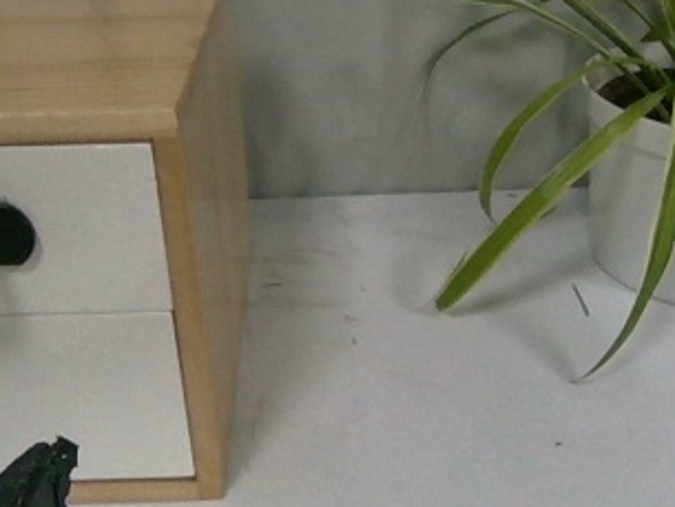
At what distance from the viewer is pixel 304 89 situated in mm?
663

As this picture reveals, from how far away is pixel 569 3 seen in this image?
23.36 inches

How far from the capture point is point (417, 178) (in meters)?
0.71

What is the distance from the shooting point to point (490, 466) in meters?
0.46

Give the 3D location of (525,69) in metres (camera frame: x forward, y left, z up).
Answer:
(0.655, -0.139, 0.136)

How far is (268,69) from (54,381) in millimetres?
331

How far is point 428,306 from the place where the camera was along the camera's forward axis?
0.59m

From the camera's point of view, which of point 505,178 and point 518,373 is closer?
point 518,373

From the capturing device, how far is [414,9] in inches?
24.79

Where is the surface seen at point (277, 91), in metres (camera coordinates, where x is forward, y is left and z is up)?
(0.663, 0.045, 0.122)

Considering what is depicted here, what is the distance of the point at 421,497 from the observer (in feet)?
1.45

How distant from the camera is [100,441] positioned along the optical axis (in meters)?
0.41

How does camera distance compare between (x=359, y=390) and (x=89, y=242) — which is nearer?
(x=89, y=242)

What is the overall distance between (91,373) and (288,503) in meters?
0.12

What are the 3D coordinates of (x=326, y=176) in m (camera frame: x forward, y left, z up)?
(0.710, 0.009, 0.062)

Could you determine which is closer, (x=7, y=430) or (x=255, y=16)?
(x=7, y=430)

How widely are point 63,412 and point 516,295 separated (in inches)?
12.47

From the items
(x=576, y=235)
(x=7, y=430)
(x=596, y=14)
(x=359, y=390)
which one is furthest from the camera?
(x=576, y=235)

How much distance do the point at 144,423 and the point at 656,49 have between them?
434 mm

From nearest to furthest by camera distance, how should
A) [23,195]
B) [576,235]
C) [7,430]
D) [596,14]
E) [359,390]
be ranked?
[23,195] → [7,430] → [359,390] → [596,14] → [576,235]

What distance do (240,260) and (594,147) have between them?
0.22m

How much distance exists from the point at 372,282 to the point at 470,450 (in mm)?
174

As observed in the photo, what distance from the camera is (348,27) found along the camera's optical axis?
2.088ft
